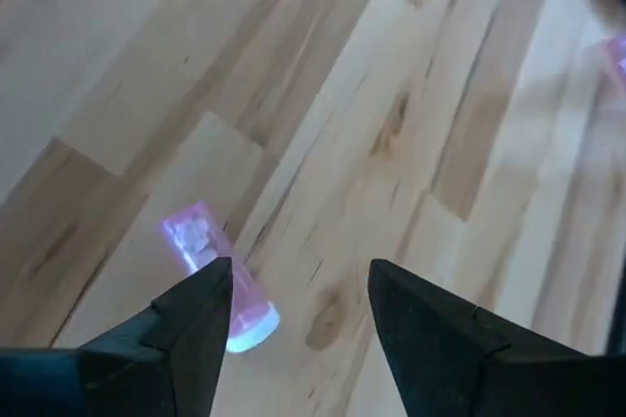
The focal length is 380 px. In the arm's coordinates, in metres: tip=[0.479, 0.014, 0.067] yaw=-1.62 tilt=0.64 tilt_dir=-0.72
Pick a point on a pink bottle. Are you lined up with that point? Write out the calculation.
Pink bottle: at (247, 297)
Going straight down, the gripper lands at: (228, 272)
Offset right in the image ≈ 0.007 m
Offset up in the image ≈ -0.011 m
Image right, in the arm's axes = (cos(yaw), sin(yaw)) = (cos(-1.62), sin(-1.62)) = (-0.049, -0.999)
Image up, in the arm's axes = (-sin(yaw), cos(yaw)) = (0.999, -0.049)
Move = offset right · image right + offset up · image up = 0.007 · (-0.049, -0.999) + (-0.011) · (0.999, -0.049) = (-0.011, -0.006) m
Goal = tip + move = (0.479, 0.014) + (-0.011, -0.006) = (0.468, 0.008) m
Distance to move = √((-0.011)² + (-0.006)²) = 0.013 m
Lined up (within 0.02 m)? 0.013 < 0.02, so yes
